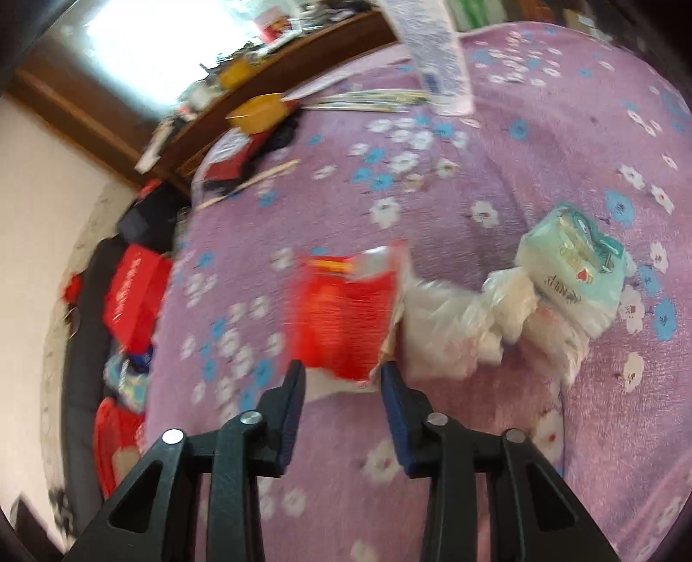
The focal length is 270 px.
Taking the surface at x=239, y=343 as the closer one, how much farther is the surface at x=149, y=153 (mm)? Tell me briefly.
Estimated 493 mm.
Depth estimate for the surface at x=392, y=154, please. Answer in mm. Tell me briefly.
About 208 mm.
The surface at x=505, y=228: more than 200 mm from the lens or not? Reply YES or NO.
NO
